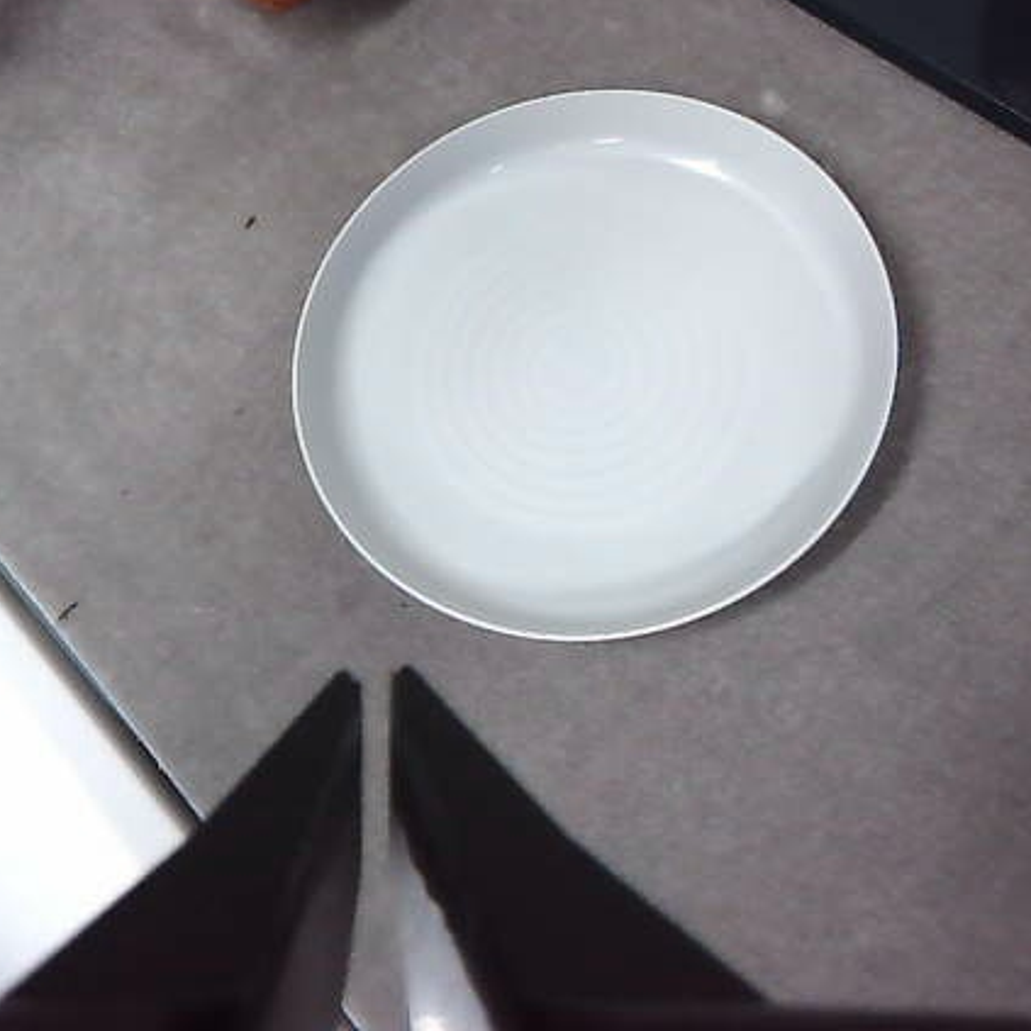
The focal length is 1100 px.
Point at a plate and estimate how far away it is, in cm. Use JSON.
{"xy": [595, 361], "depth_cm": 35.5}
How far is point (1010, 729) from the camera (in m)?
0.292
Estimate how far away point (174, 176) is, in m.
0.434
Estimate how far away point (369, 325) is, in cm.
38.1
